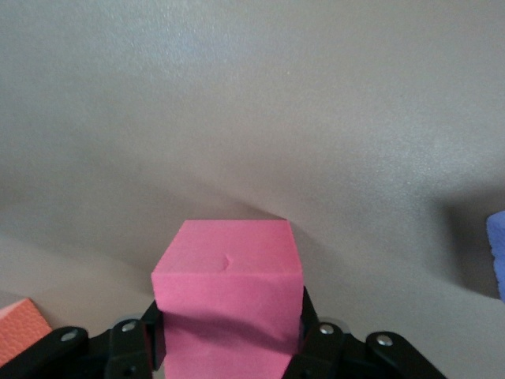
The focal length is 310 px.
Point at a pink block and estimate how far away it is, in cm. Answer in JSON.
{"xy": [229, 278], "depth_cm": 11.7}
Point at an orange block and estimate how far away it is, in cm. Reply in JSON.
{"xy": [24, 325], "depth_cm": 18.5}
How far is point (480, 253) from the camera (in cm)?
17.8
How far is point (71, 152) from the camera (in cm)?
17.0
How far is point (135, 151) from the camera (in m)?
0.169
